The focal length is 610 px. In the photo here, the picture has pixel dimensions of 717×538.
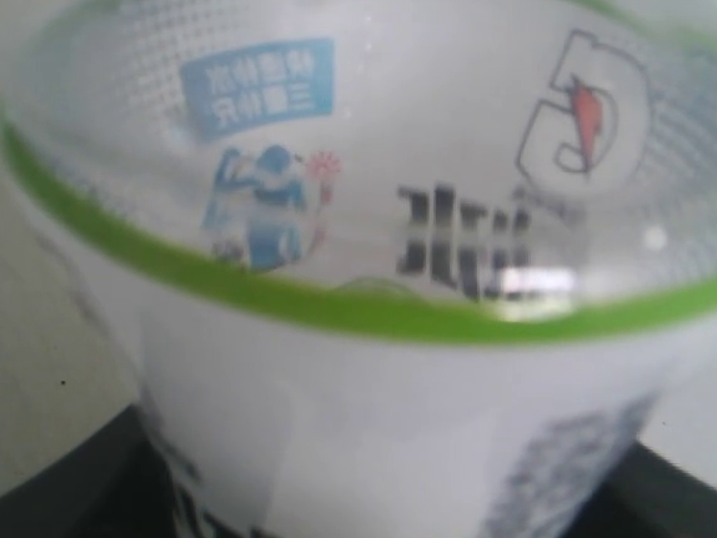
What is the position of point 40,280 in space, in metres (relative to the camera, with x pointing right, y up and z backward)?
(-0.106, -0.004, -0.206)

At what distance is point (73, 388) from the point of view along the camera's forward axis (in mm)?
182

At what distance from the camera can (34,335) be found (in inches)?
7.53

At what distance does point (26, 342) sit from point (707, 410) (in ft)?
0.80

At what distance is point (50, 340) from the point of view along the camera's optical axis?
0.628 ft

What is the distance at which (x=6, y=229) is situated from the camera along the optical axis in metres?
0.22

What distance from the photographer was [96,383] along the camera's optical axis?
0.18m

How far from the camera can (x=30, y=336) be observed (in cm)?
19.1

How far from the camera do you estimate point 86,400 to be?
7.10 inches

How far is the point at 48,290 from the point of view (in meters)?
0.20

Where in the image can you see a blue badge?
(256, 85)

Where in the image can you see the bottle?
(365,462)

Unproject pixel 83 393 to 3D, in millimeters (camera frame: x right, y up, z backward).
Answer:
(-80, -36, -182)
